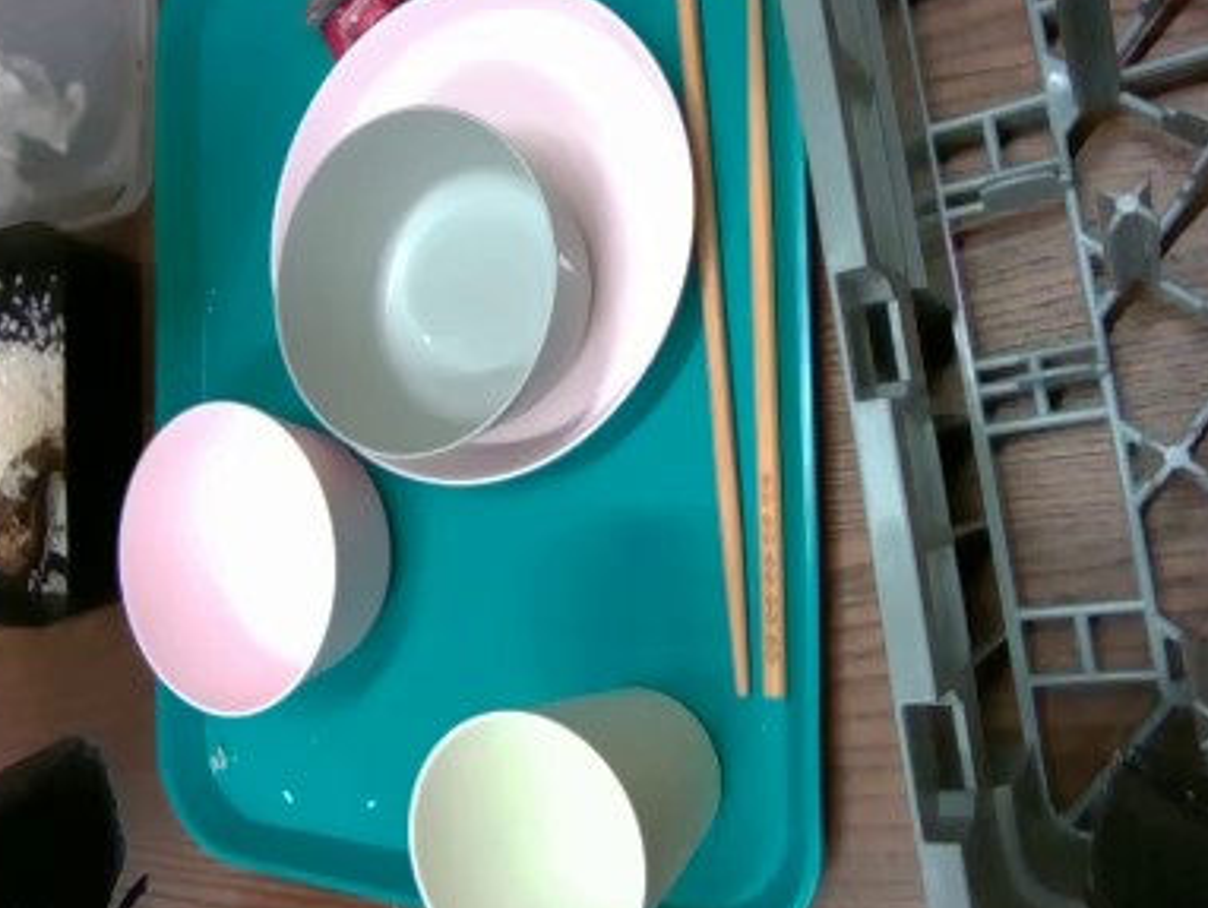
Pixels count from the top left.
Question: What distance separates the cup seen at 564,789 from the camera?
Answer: Approximately 0.291 meters

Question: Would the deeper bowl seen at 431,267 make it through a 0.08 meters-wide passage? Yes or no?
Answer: No

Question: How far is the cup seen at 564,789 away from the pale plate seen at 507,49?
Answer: Approximately 0.257 meters

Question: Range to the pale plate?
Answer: Approximately 0.376 meters

